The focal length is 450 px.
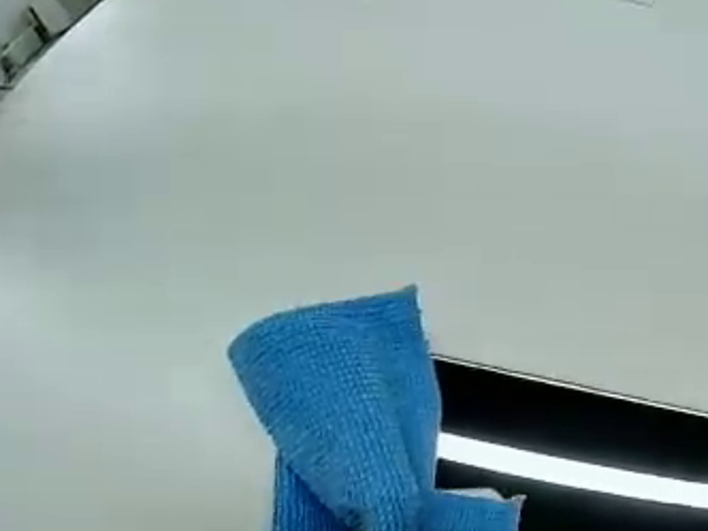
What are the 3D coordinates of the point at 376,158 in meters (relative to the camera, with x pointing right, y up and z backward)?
(0.010, 0.051, -0.211)

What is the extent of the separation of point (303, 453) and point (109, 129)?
30.3 cm

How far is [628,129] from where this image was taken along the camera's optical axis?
195 mm

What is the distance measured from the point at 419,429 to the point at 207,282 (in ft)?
0.401

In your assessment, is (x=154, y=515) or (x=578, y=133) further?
(x=578, y=133)

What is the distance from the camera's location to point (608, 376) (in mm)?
135

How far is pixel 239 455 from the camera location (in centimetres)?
14.9

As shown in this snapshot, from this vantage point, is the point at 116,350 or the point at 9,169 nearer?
the point at 116,350

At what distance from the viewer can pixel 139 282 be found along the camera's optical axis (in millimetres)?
204

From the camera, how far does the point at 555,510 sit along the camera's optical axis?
0.113 metres

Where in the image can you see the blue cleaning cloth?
[352,419]

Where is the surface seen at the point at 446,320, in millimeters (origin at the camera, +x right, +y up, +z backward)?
(34, -20, -159)

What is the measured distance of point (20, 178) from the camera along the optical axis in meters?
0.317

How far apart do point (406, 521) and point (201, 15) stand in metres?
0.453

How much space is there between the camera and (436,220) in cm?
18.5

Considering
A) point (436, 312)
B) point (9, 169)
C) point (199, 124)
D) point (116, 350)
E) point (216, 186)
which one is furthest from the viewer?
point (9, 169)

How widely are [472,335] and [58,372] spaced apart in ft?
0.650

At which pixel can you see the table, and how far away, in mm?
[512, 141], 201 mm

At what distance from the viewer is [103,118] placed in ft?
1.028
